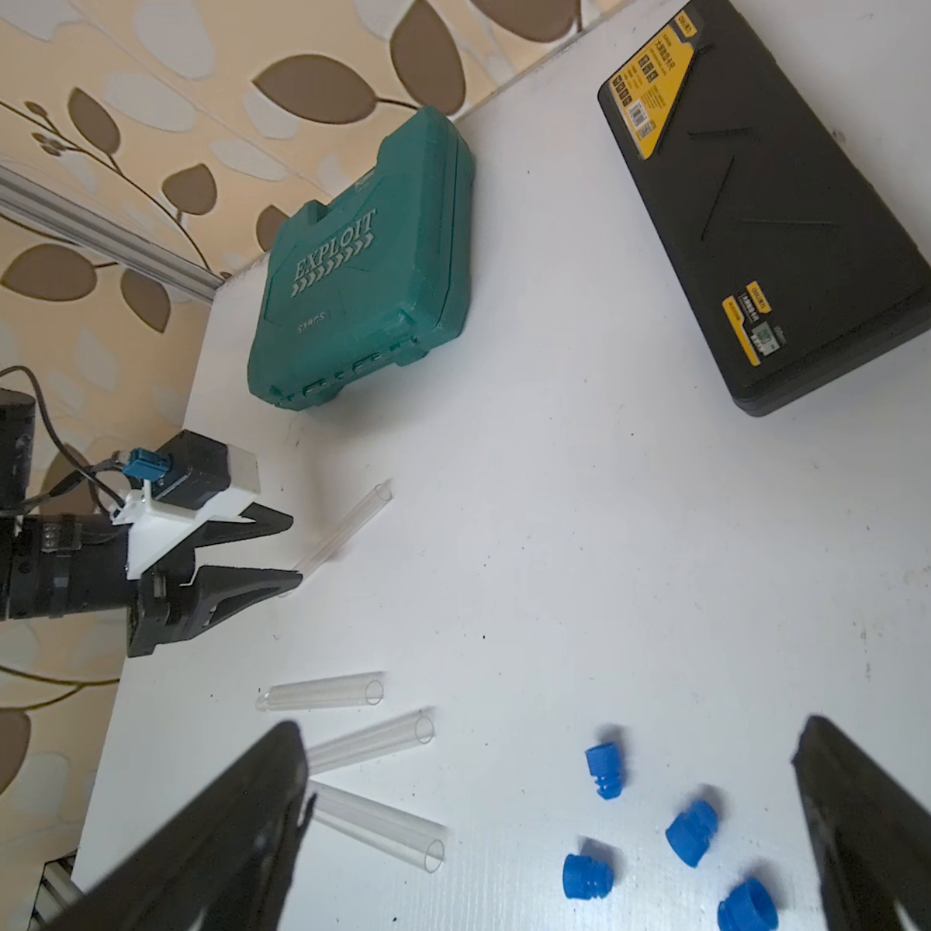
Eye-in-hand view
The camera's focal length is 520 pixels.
The gripper-frame move from the fingertips to the black case at column 762, row 205 is 10.7 centimetres right, 7.6 centimetres up and 22.0 centimetres forward.
In the tool frame, the blue stopper at column 690, row 835 is offset from the fingertips by 6.3 centimetres right, 14.6 centimetres down and 6.9 centimetres forward.
The test tube at column 395, row 832 sits 30.1 centimetres from the gripper's fingertips.
